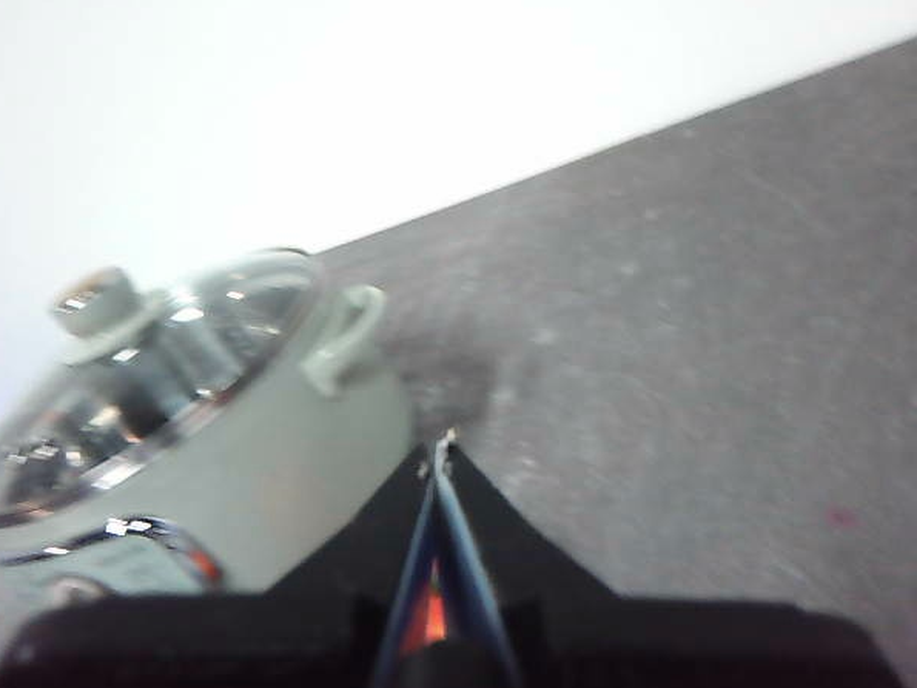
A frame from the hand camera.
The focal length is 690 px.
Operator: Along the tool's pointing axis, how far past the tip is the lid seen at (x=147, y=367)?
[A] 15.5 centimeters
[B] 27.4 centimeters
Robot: B
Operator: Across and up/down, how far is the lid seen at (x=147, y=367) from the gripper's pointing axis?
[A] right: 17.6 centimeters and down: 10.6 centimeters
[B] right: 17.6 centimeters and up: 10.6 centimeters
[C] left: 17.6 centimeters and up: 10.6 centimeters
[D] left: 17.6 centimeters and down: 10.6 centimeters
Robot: D
